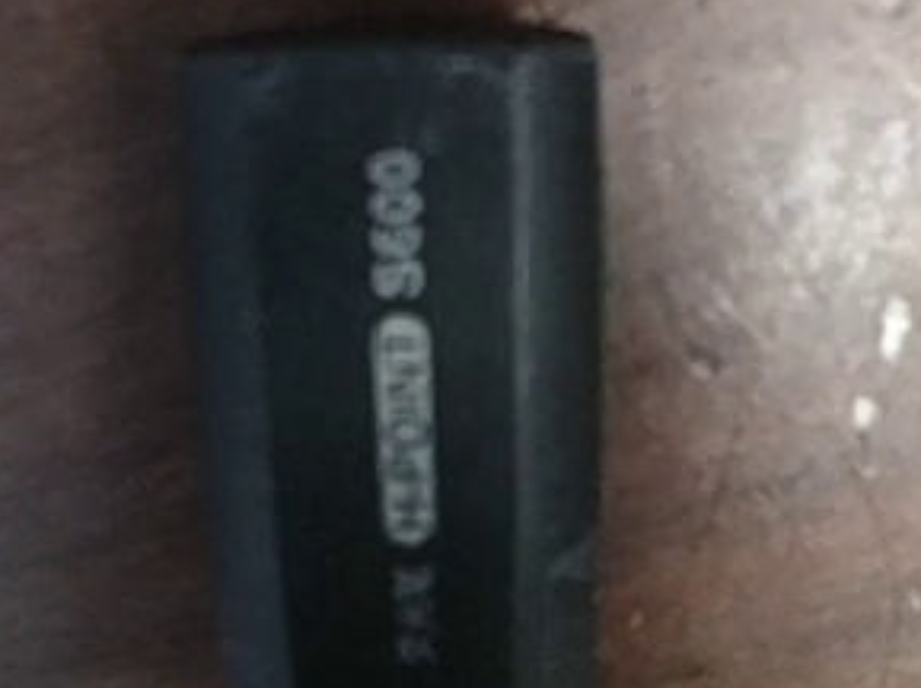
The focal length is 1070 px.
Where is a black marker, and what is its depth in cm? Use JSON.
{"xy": [393, 476], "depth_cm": 6.4}
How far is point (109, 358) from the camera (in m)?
0.078
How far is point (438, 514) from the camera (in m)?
0.065
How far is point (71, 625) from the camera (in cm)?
8.8
